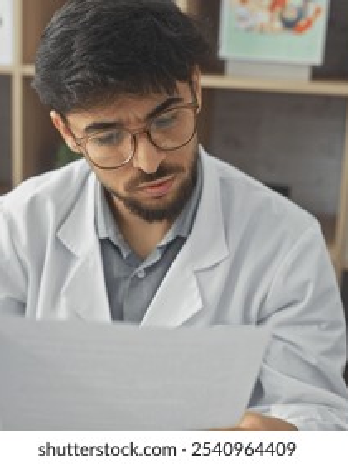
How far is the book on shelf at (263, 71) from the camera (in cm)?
163.2
